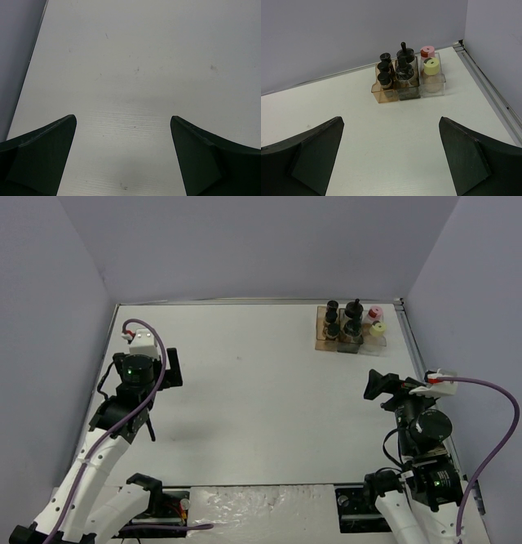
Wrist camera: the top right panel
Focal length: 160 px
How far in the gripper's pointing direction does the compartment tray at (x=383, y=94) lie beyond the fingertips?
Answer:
28.1 cm
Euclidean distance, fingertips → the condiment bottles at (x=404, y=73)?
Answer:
34.8 cm
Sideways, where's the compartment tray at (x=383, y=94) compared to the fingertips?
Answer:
Left 2.4 cm
